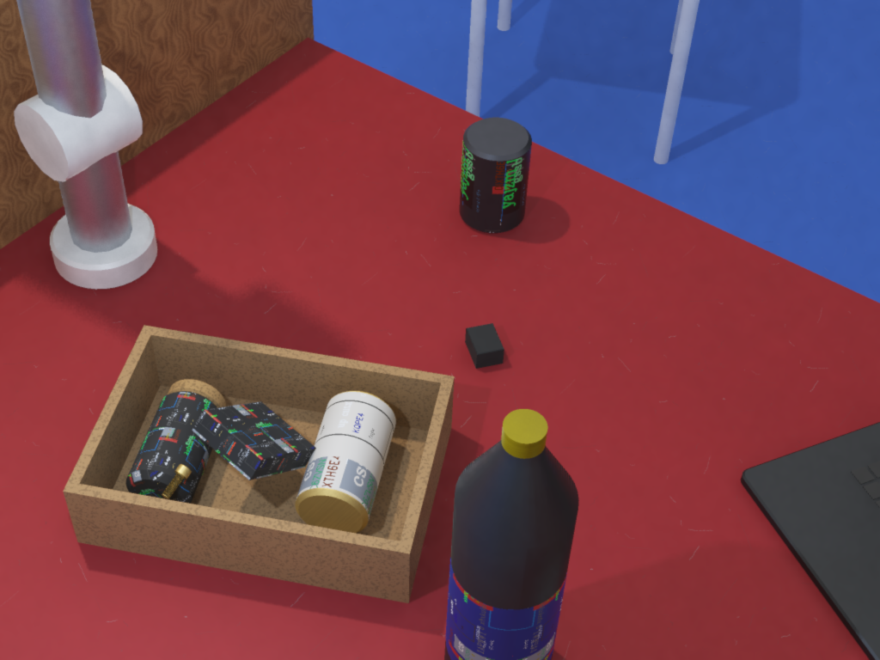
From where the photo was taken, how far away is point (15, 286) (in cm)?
139.5

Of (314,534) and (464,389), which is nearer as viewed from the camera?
(314,534)

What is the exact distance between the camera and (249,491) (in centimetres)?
121.7

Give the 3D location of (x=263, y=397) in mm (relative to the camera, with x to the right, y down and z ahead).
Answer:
(-171, 65, 1285)

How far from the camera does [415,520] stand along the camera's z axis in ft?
3.650

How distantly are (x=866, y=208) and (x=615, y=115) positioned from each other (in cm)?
53.1

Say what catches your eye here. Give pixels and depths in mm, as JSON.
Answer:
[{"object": "box", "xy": [253, 439], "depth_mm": 1133}, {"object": "can", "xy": [494, 174], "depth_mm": 1410}]

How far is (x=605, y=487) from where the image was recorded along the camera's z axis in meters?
1.236

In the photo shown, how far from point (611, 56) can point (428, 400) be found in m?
1.781

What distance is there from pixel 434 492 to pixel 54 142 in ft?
1.601

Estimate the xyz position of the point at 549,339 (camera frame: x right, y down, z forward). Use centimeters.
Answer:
(11.3, 1.0, 136.5)

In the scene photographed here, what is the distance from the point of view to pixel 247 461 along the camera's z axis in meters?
1.115

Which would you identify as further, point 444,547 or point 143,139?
point 143,139

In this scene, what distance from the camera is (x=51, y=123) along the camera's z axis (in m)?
1.245

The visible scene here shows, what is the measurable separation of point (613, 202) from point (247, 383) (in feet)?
1.624

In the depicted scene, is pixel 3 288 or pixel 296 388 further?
pixel 3 288

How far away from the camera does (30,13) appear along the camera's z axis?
1.179m

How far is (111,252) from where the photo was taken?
1.385 metres
